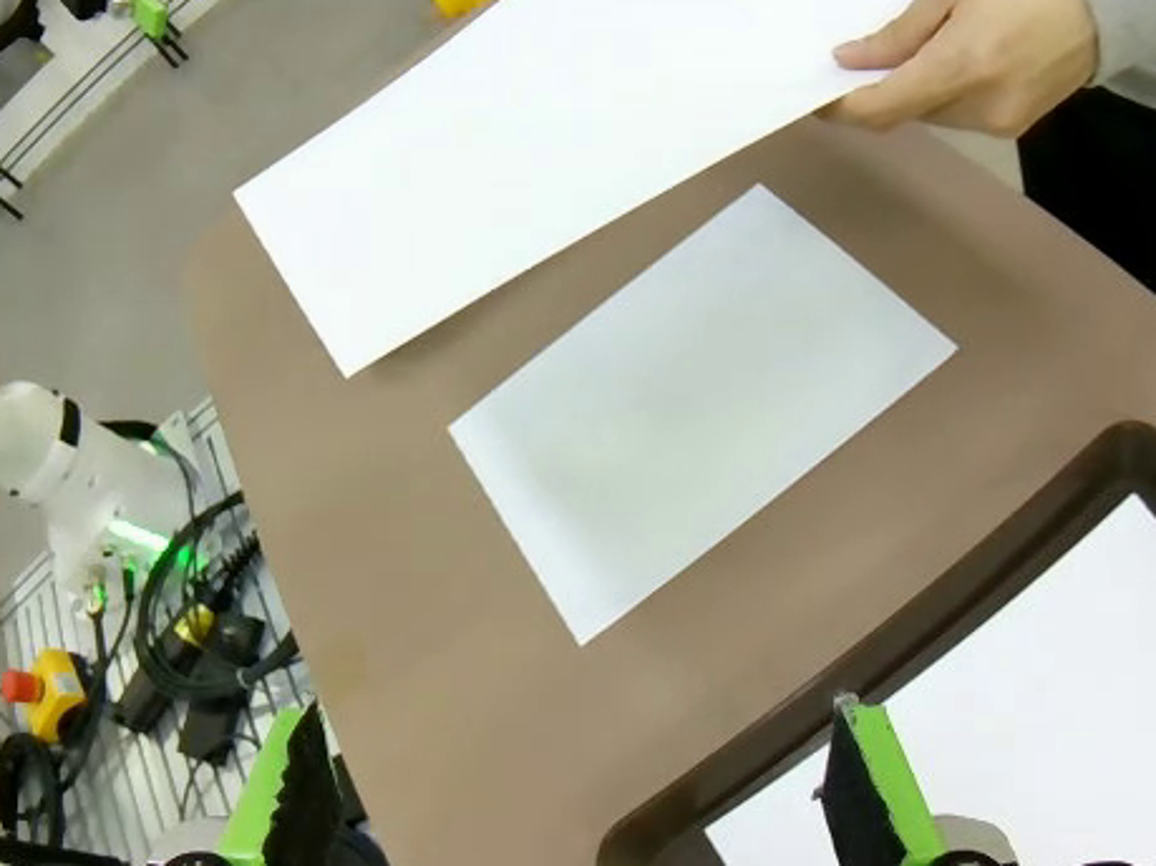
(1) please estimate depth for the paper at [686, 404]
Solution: 590mm
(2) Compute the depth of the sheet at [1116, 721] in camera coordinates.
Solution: 388mm
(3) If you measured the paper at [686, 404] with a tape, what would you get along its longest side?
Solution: 295mm
